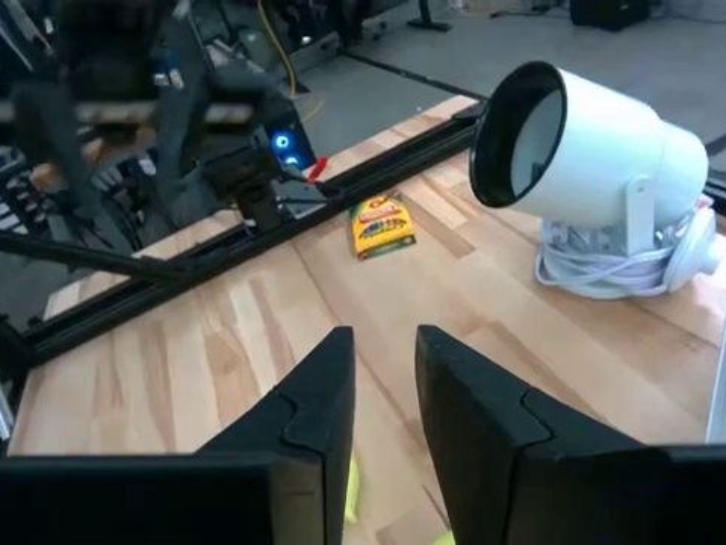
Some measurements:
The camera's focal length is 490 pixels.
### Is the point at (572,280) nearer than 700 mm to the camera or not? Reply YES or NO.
YES

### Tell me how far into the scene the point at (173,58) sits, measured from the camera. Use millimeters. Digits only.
291

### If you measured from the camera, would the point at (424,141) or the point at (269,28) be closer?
point at (424,141)

